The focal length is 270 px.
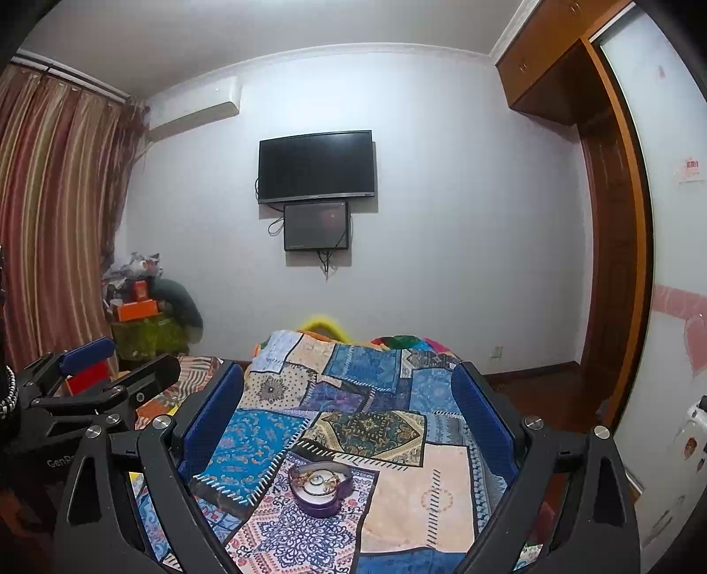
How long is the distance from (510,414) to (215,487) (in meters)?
0.428

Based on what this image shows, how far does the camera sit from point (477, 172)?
1507 mm

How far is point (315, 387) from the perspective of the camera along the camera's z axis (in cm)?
81.4

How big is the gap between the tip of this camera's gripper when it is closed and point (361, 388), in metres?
0.738

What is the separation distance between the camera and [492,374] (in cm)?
170.2

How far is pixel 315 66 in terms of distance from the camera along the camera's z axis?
1.477m

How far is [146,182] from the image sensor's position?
1702mm

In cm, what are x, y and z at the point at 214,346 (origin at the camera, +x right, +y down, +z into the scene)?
(-95.0, 39.9, 182.2)

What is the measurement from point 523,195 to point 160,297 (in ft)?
8.236

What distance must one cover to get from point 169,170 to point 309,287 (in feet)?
4.867

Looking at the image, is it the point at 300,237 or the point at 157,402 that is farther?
the point at 300,237

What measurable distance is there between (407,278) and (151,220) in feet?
6.540

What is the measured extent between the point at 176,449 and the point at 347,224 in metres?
1.568

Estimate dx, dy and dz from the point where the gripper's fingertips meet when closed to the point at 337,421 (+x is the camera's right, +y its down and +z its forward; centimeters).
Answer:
(-1.4, 22.1, 37.6)

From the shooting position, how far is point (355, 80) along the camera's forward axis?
147.9 cm

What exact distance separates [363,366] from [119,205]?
2267 mm

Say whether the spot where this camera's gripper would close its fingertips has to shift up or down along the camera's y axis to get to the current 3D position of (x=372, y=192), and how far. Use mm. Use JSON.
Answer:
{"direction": "up", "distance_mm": 625}

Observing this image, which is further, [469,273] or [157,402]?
[469,273]

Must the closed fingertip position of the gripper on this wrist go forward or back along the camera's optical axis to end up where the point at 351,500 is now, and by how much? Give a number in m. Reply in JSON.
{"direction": "forward", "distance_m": 0.197}

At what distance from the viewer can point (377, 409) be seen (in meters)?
0.658

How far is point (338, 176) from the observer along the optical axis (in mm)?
1526

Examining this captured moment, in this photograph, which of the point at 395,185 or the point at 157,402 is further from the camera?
the point at 395,185

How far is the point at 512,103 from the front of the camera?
4.362ft

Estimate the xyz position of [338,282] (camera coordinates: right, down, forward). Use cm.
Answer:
(-3.4, -5.9, 168.9)

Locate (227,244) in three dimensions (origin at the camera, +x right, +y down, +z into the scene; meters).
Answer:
(-0.789, -0.321, 1.714)
